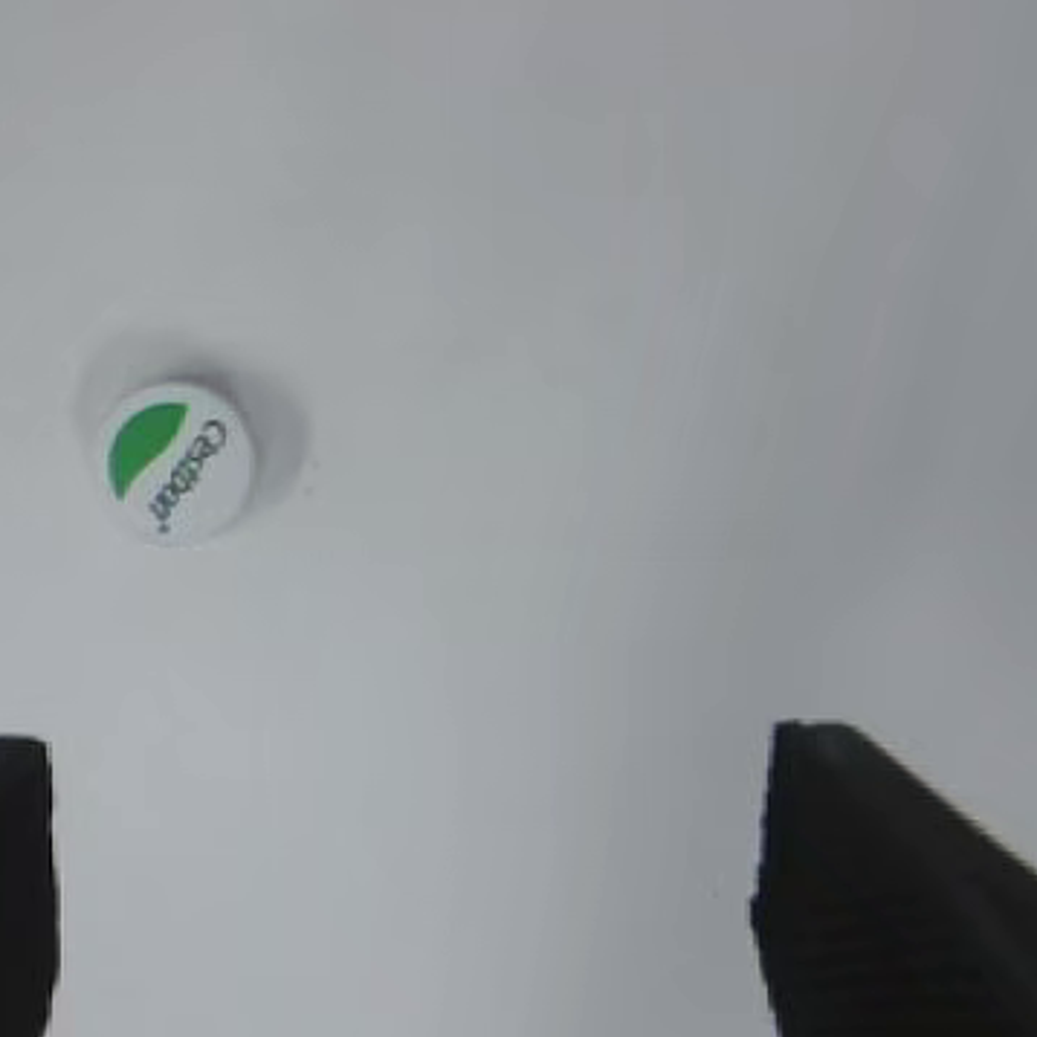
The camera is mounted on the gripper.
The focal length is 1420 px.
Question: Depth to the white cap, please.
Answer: The white cap appears at a camera distance of 10.3 in.

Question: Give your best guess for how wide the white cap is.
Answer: For the white cap, the width is 1.1 in.

